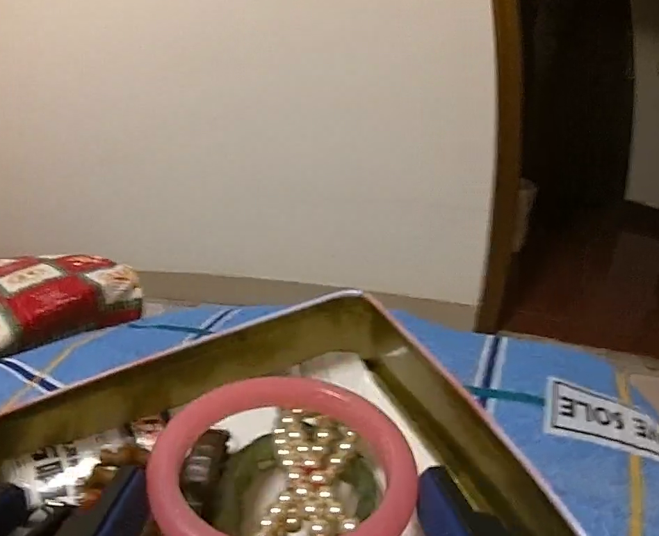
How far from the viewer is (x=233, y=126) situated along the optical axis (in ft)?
3.824

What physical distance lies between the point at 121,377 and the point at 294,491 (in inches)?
3.52

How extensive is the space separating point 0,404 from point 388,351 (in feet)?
0.732

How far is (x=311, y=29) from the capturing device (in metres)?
0.988

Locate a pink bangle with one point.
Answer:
[283, 499]

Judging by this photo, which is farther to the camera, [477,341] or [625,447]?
[477,341]

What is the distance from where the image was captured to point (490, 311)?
4.025 feet

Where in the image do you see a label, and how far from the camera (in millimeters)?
[614,422], 157 millimeters

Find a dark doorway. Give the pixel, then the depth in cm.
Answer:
(582, 95), 207.8 cm

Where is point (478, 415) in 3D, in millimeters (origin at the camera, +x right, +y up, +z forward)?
(47, -43, 119)

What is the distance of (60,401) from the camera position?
14.6 cm

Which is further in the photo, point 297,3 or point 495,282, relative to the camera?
point 495,282

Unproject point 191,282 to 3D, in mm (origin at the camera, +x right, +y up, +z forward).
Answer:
(-491, -44, 1474)

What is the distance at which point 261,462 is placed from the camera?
0.468ft

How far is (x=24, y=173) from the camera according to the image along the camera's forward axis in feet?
4.675

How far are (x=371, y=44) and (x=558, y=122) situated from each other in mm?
1803

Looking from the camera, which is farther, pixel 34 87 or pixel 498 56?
pixel 34 87

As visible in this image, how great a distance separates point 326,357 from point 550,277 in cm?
169.0

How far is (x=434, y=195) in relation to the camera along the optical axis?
1.118 meters

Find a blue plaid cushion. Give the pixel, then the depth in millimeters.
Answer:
(603, 513), 120 millimeters

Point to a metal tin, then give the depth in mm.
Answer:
(179, 367), 168 mm

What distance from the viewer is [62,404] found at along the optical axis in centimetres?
14.6
